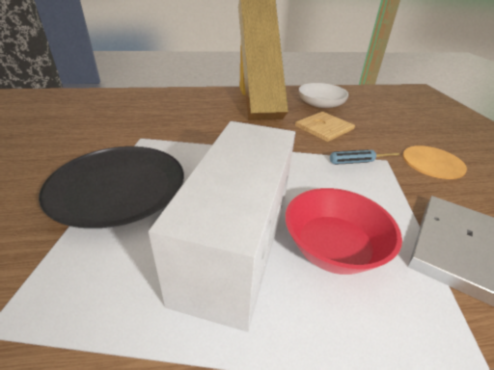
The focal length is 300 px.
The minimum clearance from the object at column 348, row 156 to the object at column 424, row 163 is 0.6 inches.
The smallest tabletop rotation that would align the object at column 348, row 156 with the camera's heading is 78°.
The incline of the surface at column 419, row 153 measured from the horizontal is 0°.
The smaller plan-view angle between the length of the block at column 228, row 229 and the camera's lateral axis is 75°.
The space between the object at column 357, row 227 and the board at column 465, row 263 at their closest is 0.9 inches.
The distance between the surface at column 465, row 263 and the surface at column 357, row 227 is 4.3 inches.
